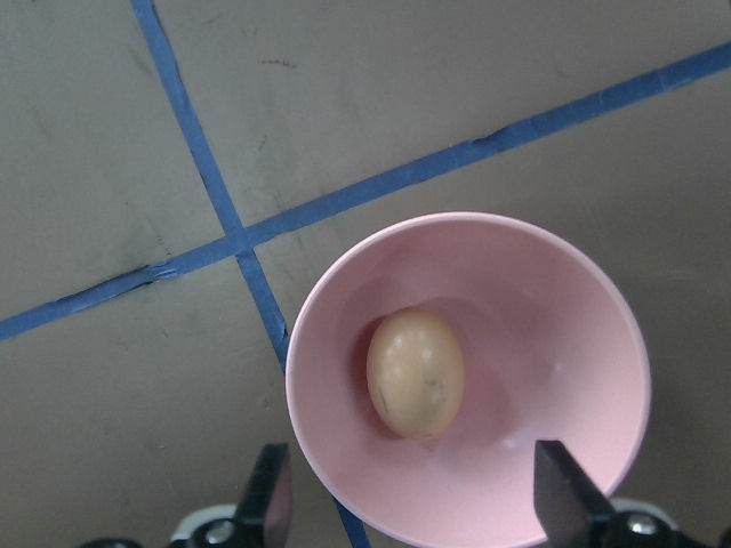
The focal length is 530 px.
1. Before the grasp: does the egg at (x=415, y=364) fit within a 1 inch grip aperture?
nope
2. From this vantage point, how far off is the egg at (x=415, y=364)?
8.6 inches.
